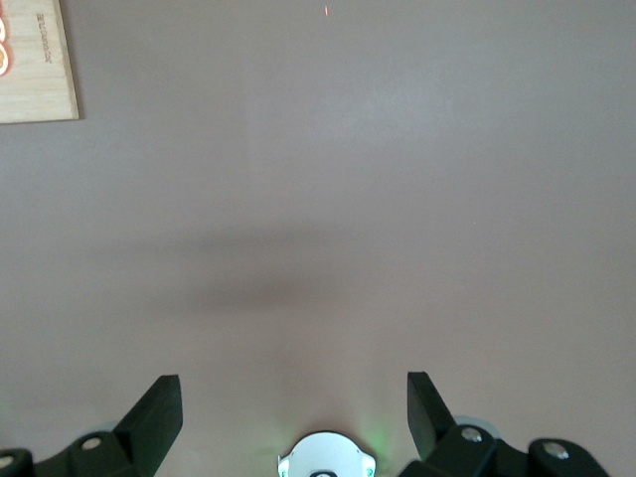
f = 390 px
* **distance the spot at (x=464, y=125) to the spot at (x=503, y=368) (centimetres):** 44
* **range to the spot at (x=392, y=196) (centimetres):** 64
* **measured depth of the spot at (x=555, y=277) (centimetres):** 66
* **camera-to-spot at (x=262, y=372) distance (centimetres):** 72
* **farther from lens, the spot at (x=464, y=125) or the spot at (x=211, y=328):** spot at (x=211, y=328)
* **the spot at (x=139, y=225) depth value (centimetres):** 67
